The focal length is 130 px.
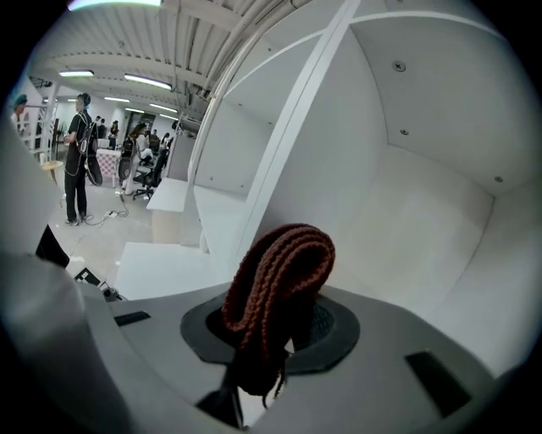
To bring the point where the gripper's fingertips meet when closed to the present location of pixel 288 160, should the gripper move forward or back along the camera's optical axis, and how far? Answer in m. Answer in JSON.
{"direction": "back", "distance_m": 0.022}

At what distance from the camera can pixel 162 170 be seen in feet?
6.881

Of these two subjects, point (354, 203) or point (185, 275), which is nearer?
point (354, 203)

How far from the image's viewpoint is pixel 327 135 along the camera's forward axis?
0.092 meters

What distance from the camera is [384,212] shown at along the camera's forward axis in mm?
207

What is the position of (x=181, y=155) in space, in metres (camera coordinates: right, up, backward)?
(-1.633, 1.071, -1.906)

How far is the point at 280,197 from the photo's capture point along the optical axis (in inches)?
3.80

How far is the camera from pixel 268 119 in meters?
0.413

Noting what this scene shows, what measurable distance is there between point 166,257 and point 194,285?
269mm

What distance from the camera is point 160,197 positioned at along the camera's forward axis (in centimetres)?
122.0

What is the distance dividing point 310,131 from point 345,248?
0.258m

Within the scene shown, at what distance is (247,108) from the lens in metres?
0.366

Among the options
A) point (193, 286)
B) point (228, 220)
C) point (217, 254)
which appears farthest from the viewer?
point (193, 286)

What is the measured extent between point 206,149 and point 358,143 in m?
0.439

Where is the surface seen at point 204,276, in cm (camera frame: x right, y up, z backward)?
(-38.6, -35.3, -64.0)

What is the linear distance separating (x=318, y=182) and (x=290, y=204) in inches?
1.37

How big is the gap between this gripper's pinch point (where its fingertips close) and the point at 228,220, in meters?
0.182

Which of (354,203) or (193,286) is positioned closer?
(354,203)

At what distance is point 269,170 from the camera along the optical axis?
97 millimetres

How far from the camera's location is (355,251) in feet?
0.791

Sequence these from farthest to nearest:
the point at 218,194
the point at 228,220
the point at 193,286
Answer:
the point at 193,286 → the point at 218,194 → the point at 228,220

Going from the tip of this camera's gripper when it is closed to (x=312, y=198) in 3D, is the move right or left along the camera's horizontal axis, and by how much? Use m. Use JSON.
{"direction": "right", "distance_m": 0.046}

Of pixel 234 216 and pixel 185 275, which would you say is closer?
pixel 234 216

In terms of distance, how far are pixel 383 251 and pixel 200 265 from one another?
0.859 metres

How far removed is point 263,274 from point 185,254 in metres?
0.895

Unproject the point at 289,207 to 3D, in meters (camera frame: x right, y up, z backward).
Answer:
(0.014, 0.006, -0.107)

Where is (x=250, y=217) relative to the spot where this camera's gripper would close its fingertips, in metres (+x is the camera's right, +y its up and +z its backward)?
(-0.012, 0.051, -0.003)
